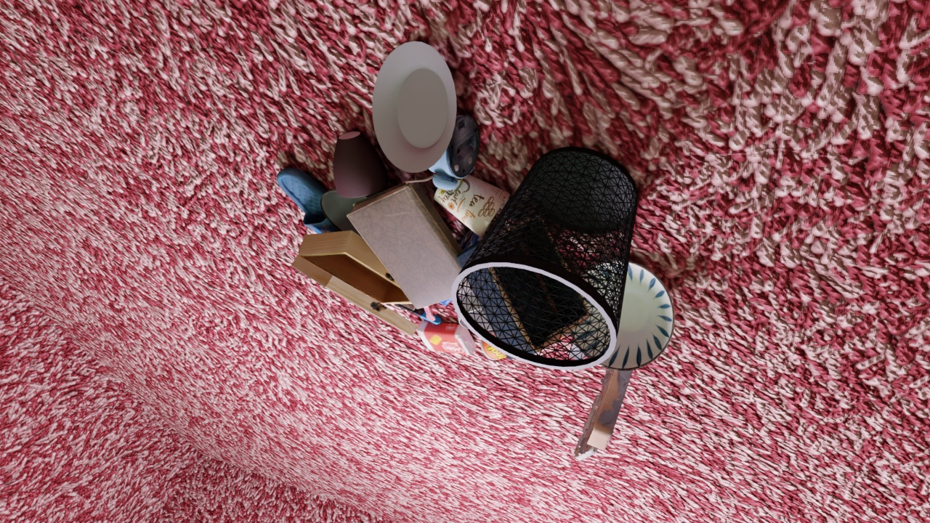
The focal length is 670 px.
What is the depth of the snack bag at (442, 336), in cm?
144.3
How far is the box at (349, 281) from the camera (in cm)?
126.1
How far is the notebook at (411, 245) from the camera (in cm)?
108.0
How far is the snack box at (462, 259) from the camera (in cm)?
119.5
